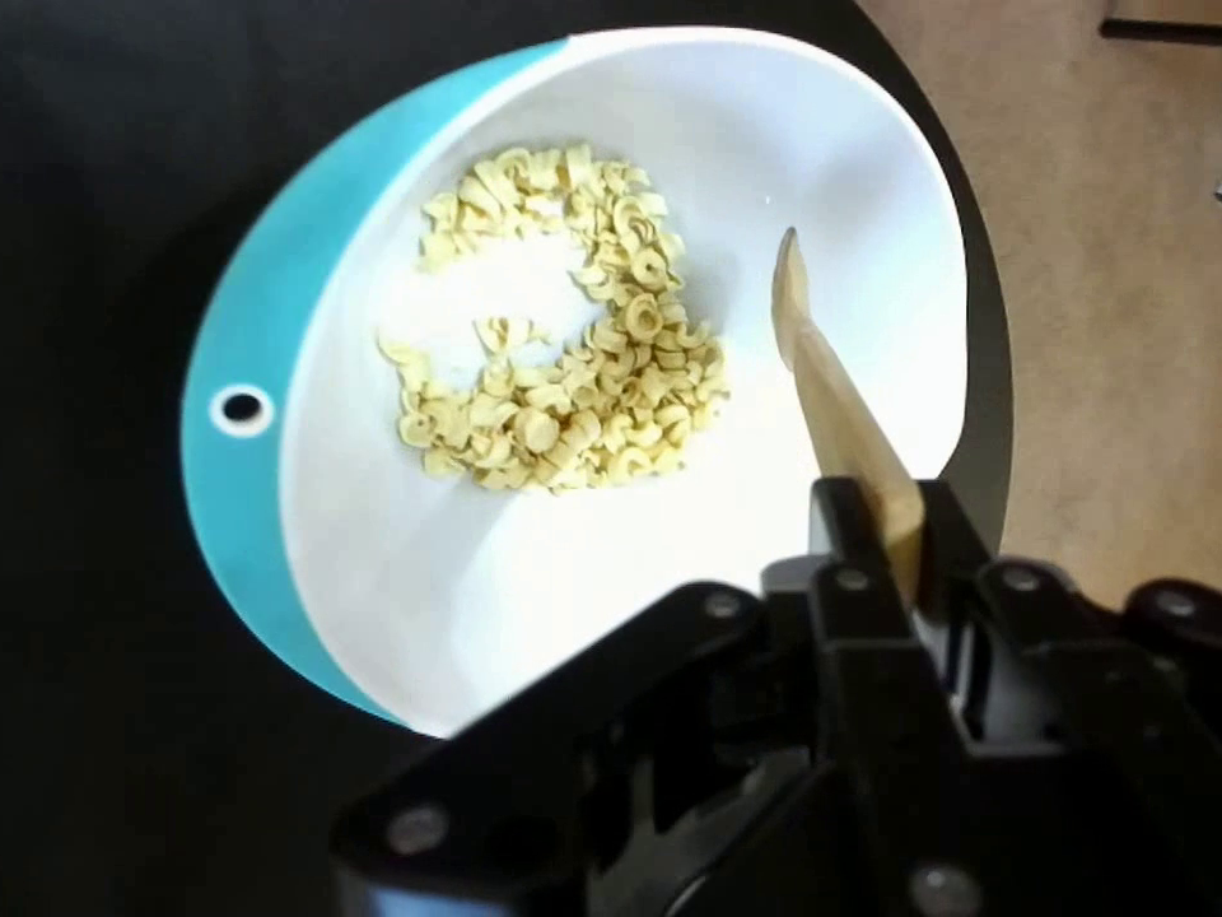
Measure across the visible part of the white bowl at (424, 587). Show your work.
True span ≈ 27.9 cm
Opposite edges: (194, 525), (940, 169)
Apparent span = √((940 - 194)² + (525 - 169)²) = 827 px
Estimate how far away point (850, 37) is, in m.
0.501
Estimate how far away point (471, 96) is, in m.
0.247
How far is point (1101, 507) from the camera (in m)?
2.264
